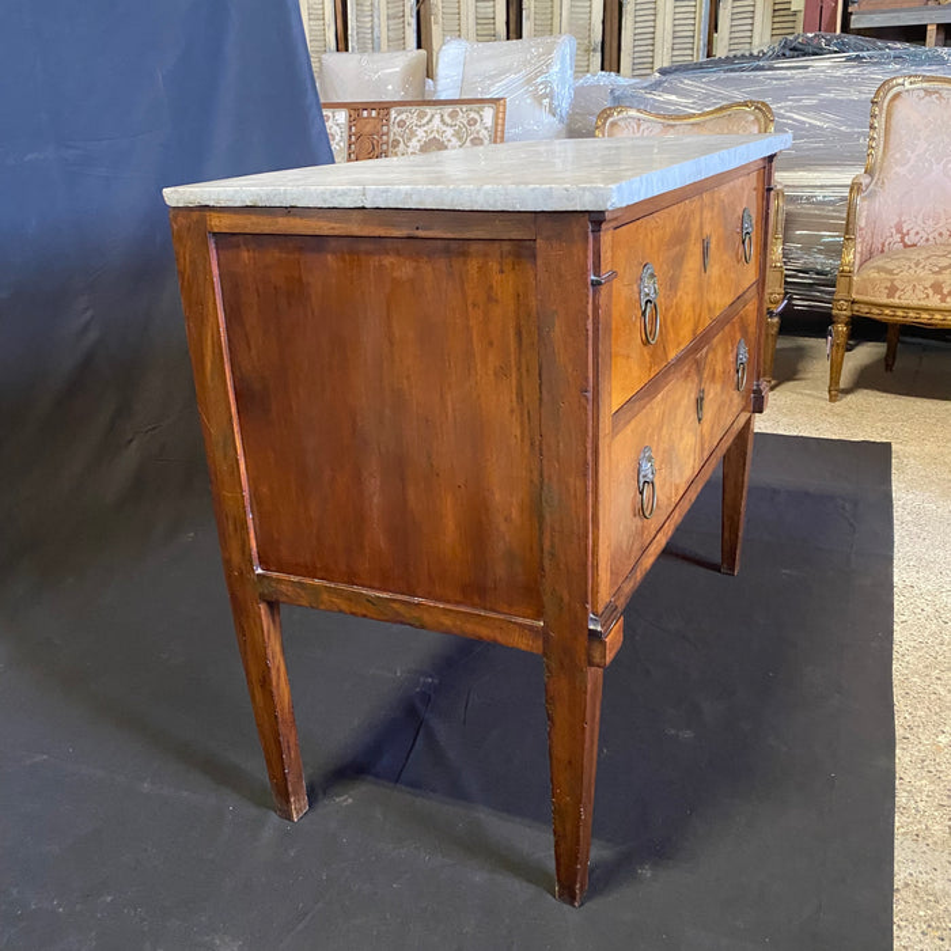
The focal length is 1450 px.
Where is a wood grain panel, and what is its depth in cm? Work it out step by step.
Position in the image: (390, 412)
Edges: (317, 238), (472, 605)
Apparent size = √((472 - 317)² + (605 - 238)²) = 398 px
True size ≈ 55.5 cm
Distance from the camera = focal length · true size / apparent size = 1450 · 55.5 / 398 = 202.2 cm
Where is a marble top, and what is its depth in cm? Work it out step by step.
Position in the image: (495, 177)
Edges: (169, 199), (788, 144)
Apparent size = √((788 - 169)² + (199 - 144)²) = 621 px
True size ≈ 84.6 cm
Distance from the camera = focal length · true size / apparent size = 1450 · 84.6 / 621 = 197.5 cm
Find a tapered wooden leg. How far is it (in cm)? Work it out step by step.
Position in the image: (237, 519)
Edges: (184, 218), (290, 817)
Apparent size = √((290 - 184)² + (817 - 218)²) = 608 px
True size ≈ 92.3 cm
Distance from the camera = focal length · true size / apparent size = 1450 · 92.3 / 608 = 220.1 cm
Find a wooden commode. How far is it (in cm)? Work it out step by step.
Position in the image: (476, 402)
Edges: (253, 701), (704, 136)
Apparent size = √((704 - 253)² + (701 - 136)²) = 723 px
True size ≈ 101.2 cm
Distance from the camera = focal length · true size / apparent size = 1450 · 101.2 / 723 = 203.0 cm
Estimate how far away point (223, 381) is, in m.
2.099
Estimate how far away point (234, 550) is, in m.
2.215
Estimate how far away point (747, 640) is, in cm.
291.1
